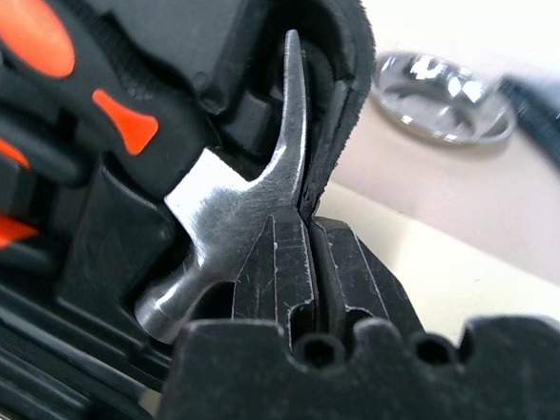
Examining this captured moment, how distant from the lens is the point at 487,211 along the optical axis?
0.246m

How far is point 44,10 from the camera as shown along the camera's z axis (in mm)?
103

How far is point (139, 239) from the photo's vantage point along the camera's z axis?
0.411 feet

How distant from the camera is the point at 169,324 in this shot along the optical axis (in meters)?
0.131

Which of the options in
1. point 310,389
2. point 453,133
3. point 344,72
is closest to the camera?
point 310,389

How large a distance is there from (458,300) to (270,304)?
16.0cm

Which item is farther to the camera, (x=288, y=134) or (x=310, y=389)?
(x=288, y=134)

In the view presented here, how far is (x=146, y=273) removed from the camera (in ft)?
0.430

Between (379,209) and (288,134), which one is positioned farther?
(379,209)

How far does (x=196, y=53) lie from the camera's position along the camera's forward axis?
10.5 cm

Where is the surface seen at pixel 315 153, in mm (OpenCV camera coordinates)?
(10, -17, 112)

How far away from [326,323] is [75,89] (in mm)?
97

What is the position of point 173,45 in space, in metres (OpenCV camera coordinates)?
(-0.030, -0.046, 0.106)

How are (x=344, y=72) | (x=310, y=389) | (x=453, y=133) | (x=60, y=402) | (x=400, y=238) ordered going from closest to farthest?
1. (x=310, y=389)
2. (x=344, y=72)
3. (x=60, y=402)
4. (x=400, y=238)
5. (x=453, y=133)

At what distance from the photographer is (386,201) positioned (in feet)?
0.772

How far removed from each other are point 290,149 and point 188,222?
0.124 feet

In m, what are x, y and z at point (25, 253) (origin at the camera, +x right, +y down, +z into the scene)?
(-0.096, 0.016, 0.141)

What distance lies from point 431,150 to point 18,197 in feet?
0.854

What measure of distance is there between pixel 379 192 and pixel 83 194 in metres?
0.170

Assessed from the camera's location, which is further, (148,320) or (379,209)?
(379,209)

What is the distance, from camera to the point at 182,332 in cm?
5.8

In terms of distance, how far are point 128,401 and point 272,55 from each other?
0.127 metres

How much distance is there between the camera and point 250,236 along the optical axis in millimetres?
113
